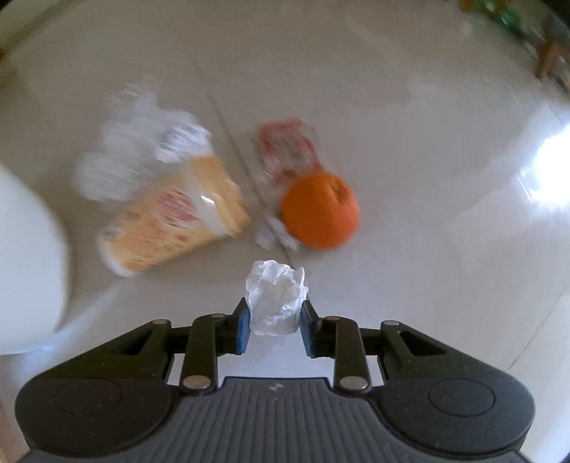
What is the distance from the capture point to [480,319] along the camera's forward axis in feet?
0.784

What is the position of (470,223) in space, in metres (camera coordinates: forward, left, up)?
(0.272, -0.249, 0.025)

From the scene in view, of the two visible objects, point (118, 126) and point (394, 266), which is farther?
point (394, 266)

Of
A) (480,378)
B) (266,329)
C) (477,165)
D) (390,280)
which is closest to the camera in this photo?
(480,378)

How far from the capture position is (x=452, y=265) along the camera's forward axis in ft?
0.838

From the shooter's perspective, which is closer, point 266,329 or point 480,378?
point 480,378

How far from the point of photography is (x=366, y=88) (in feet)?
1.046

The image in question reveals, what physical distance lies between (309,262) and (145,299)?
0.162 m

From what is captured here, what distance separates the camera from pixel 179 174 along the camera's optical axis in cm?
20.4

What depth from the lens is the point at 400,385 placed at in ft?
0.170

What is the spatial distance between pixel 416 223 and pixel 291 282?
0.209 m

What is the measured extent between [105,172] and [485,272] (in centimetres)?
43.6

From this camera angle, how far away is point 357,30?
36.9 cm

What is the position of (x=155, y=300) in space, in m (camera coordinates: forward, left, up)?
(0.227, 0.115, -0.054)

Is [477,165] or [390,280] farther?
[477,165]

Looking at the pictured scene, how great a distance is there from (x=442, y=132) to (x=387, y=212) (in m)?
0.187

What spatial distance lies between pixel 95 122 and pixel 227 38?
0.813ft

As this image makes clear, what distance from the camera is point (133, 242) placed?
7.38 inches

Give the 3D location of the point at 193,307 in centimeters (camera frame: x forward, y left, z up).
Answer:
(22.8, 7.7, -5.9)

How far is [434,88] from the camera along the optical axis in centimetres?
33.9

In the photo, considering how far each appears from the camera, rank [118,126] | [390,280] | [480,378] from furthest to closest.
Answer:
[390,280]
[118,126]
[480,378]

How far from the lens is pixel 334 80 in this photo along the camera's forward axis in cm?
31.8

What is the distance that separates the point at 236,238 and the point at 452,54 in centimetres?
65.5
